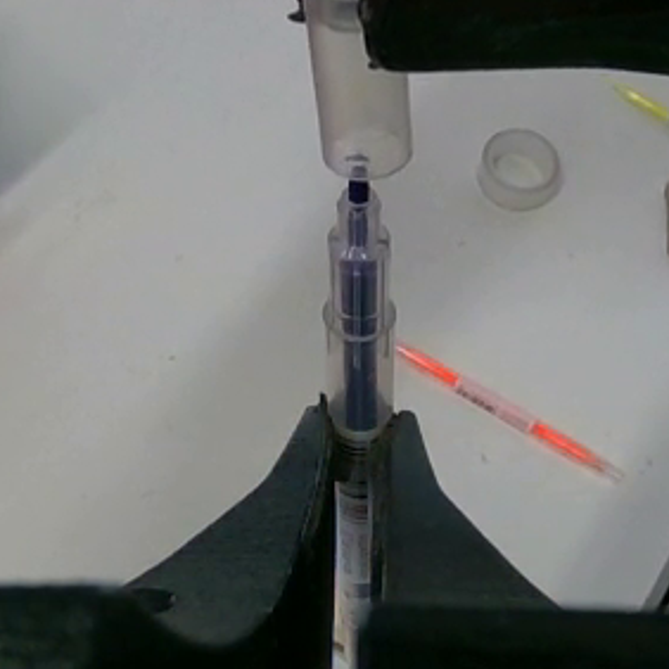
is the tape roll over 0.08 metres wide
Write 1 for yes and 0 for no.
0

Which of these two is further from the camera: the pen, the tape roll?
The tape roll is the farther one.

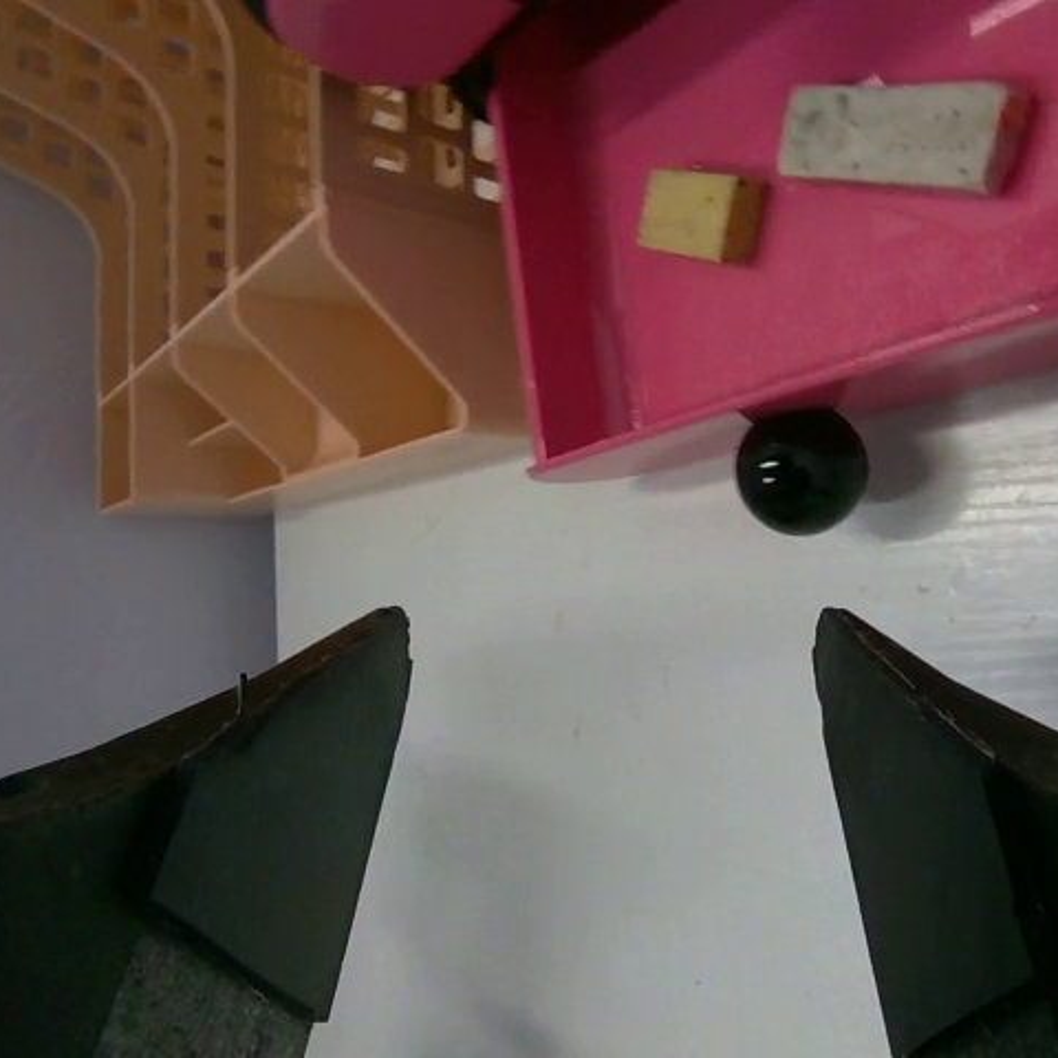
is the yellowish block at <706, 214> over 0.04 metres wide
Write 1 for yes and 0 for no.
0

Which of these two is further from the camera: the black knob, the yellowish block at <706, 214>?
The yellowish block is the farther one.

